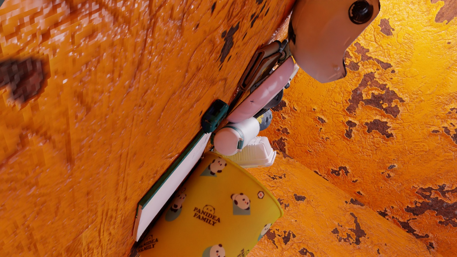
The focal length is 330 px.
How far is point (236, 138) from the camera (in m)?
0.73
